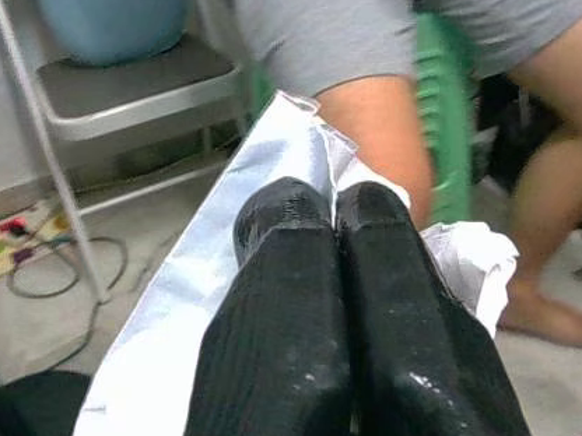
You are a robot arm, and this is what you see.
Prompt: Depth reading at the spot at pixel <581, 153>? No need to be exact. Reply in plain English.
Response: The spot at pixel <581, 153> sits about 80 cm away.

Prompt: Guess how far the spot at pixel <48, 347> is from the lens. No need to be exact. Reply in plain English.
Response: Around 106 cm.

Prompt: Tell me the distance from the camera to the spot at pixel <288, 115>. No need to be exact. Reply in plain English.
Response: Looks like 11 cm.

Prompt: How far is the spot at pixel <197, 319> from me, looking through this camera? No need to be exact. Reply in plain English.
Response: Estimated at 11 cm.

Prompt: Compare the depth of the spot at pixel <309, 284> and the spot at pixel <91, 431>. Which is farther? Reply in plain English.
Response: The spot at pixel <91, 431> is farther.

